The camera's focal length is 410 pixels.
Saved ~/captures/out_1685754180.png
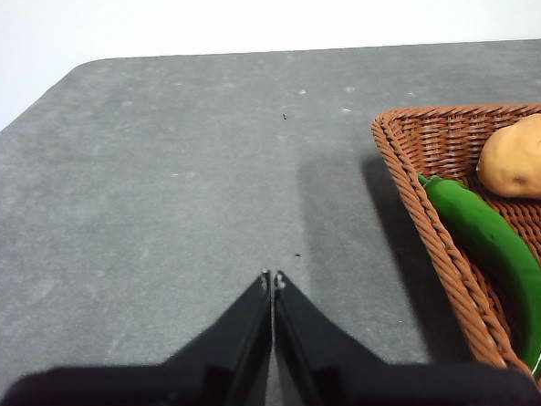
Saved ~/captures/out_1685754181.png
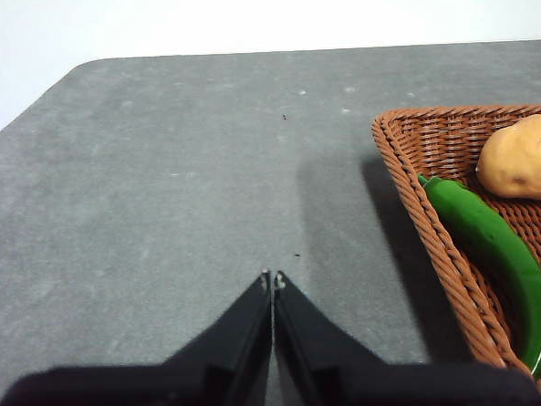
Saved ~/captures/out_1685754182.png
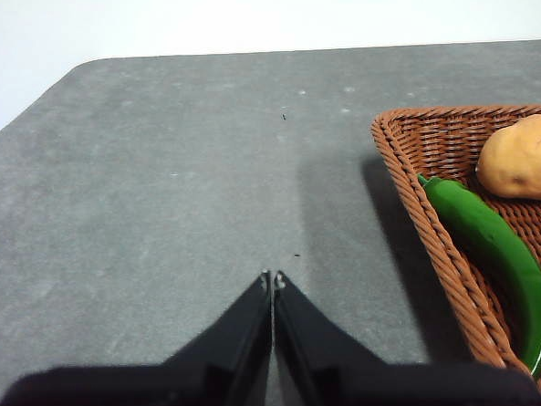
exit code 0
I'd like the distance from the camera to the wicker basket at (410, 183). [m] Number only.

0.27

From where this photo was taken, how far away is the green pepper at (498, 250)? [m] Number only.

0.25

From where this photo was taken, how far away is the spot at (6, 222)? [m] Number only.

0.35

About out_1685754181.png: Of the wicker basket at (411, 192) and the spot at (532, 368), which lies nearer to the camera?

spot at (532, 368)

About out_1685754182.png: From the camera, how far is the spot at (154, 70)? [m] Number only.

0.67

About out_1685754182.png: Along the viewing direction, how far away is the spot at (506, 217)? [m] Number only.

0.31

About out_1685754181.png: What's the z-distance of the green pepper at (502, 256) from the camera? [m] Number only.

0.25

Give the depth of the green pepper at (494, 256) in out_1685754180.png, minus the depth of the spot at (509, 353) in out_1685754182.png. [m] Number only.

0.08

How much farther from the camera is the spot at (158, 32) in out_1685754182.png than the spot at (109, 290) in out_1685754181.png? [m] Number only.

0.42

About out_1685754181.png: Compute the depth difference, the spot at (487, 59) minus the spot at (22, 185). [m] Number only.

0.25

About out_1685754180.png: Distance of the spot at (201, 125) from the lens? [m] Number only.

0.50

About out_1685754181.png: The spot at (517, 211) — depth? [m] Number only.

0.32

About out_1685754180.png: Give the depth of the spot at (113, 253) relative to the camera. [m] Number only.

0.32

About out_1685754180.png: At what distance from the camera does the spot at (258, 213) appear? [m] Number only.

0.35

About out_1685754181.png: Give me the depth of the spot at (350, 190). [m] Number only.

0.38

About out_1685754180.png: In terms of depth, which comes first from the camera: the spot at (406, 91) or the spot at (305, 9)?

spot at (406, 91)

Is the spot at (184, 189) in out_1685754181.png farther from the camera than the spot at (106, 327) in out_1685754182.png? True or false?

true

